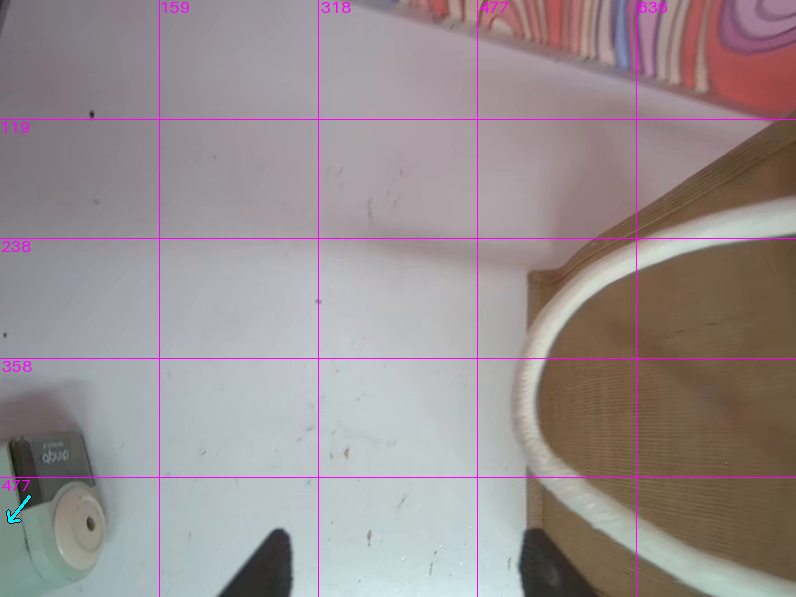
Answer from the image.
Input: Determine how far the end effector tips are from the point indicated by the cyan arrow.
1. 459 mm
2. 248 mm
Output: 2.
